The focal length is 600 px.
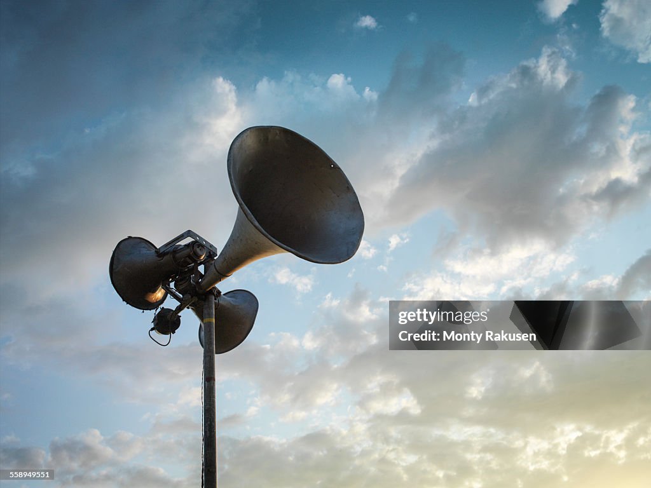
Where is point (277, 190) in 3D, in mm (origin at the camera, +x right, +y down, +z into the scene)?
(-826, -924, 10242)

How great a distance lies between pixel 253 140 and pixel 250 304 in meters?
4.05

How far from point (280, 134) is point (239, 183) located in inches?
46.2

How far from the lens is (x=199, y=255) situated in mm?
10633

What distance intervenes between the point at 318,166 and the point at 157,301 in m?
3.87

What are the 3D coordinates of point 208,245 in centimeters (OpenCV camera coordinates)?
(-213, 3, 1085)

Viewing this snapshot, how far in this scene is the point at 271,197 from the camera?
403 inches

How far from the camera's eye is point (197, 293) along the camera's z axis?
1073cm

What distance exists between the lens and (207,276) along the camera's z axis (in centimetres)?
1054

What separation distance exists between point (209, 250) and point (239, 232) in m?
1.30

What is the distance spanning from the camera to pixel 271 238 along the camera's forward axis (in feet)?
29.2

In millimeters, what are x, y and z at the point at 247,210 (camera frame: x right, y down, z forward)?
(-1122, -481, 8578)

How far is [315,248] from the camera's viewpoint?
989 centimetres

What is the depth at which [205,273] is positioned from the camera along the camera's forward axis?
1060cm

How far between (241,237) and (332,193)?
6.01 feet

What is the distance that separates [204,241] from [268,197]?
1.56 meters

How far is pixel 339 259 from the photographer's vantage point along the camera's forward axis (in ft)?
31.5

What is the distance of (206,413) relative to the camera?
932 cm
